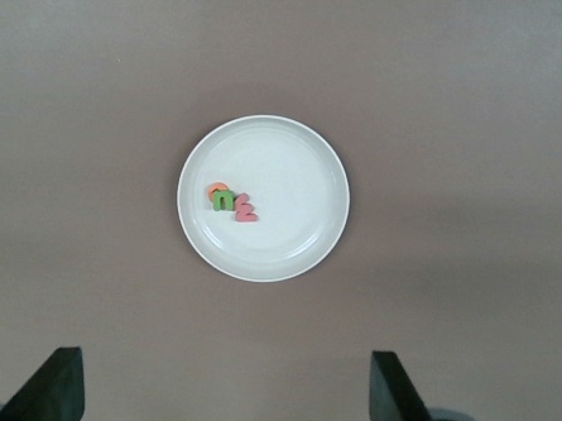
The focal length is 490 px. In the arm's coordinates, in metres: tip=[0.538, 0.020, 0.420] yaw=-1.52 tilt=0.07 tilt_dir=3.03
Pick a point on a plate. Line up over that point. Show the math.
Plate: at (269, 157)
Spot straight below the gripper: (254, 169)
Gap right in the image ≈ 0.018 m
Gap up in the image ≈ 0.014 m
Image right, in the arm's axes = (cos(yaw), sin(yaw)) = (cos(-1.52), sin(-1.52)) = (0.051, -0.999)
Image up, in the arm's axes = (-sin(yaw), cos(yaw)) = (0.999, 0.051)
Move = gap right × image right + gap up × image up = 0.018 × (0.051, -0.999) + 0.014 × (0.999, 0.051) = (0.015, -0.017) m
Target = tip + move = (0.538, 0.020) + (0.015, -0.017) = (0.553, 0.003) m
Length of the move = √(0.015² + (-0.017)²) = 0.023 m
Lined up already (within 0.02 m)? 0.023 ≥ 0.02, so no
